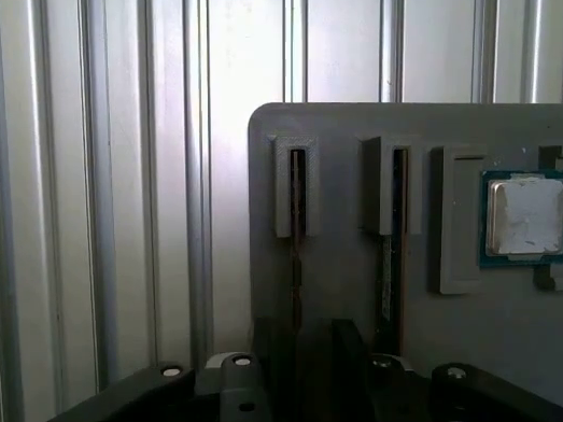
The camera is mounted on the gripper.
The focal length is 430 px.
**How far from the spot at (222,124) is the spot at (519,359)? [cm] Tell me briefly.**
About 15.8 cm.

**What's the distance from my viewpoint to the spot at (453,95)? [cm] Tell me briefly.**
Its depth is about 17.5 cm.

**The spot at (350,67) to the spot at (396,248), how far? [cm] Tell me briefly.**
Somewhere around 7.4 cm.

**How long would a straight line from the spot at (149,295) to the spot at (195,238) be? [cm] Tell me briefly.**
It comes to 3.1 cm.

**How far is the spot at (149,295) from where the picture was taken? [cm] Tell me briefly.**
Close to 17.3 cm.

